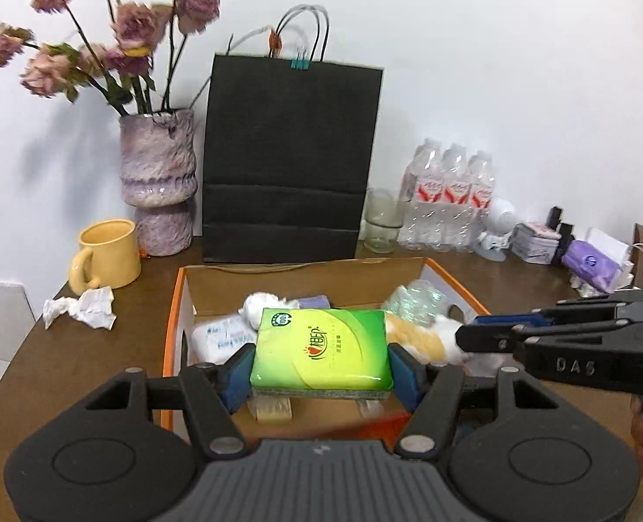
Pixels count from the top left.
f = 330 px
[request] Distance of the cardboard box located at (451, 283) from the lens (cm)? A rough figure will do.
[reply] Approximately 40 cm
[request] Between the green tissue pack located at (323, 349) and the black paper bag located at (290, 161), which is nearer the lens?
[reply] The green tissue pack
[request] Could you work out the distance between the green tissue pack located at (323, 349) and the black paper bag located at (290, 161) (cm)? A rough figure will do.
[reply] Approximately 38 cm
[request] Give me the range from the camera to the yellow mug located at (107, 257). Report lengths in cm. A rough figure will do.
[reply] Approximately 39 cm
[request] Which has the larger distance to the camera, the surface at (510, 293) or the surface at (62, 343)?
[reply] The surface at (510, 293)
